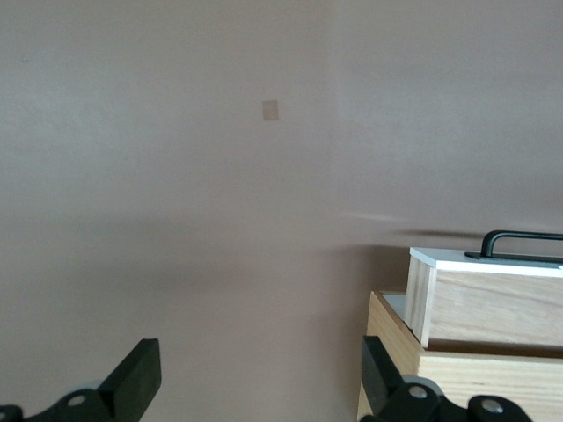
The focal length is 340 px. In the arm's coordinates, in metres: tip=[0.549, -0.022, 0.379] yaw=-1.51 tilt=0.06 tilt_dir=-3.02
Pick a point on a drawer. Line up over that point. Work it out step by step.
Drawer: at (488, 302)
Where the gripper would land: (277, 218)
Offset right in the picture ≈ 0.256 m
Offset up in the picture ≈ -0.084 m
Picture right, in the arm's axes = (cos(yaw), sin(yaw)) = (cos(-1.51), sin(-1.51)) = (0.061, -0.998)
Picture up, in the arm's axes = (-sin(yaw), cos(yaw)) = (0.998, 0.061)
Move = offset right × picture right + offset up × picture up = 0.256 × (0.061, -0.998) + (-0.084) × (0.998, 0.061) = (-0.068, -0.261) m
Goal = tip + move = (0.549, -0.022) + (-0.068, -0.261) = (0.481, -0.283) m
Length of the move = √((-0.068)² + (-0.261)²) = 0.270 m
Lined up already (within 0.02 m)? 0.270 ≥ 0.02, so no
